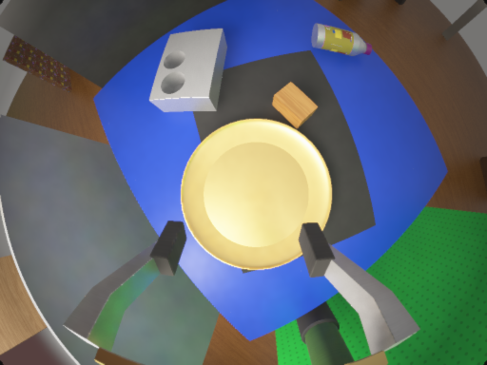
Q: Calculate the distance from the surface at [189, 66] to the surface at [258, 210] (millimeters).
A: 287 mm.
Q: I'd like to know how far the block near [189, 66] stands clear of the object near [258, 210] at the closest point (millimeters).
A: 42 mm.
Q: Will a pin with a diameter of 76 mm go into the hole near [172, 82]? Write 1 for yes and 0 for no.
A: 0
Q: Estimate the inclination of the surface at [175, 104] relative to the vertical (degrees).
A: 0 deg.
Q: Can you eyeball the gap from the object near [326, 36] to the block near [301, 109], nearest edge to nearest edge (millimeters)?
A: 132 mm.
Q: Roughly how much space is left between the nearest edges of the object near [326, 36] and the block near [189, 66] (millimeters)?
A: 190 mm.
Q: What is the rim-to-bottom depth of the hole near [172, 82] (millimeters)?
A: 44 mm.
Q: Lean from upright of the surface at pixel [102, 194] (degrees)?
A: 0 deg.
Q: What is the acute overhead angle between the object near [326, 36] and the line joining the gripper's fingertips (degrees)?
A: 4 deg.
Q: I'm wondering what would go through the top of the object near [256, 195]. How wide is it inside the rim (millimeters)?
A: 263 mm.
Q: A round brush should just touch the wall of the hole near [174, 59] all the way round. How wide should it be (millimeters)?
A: 45 mm.
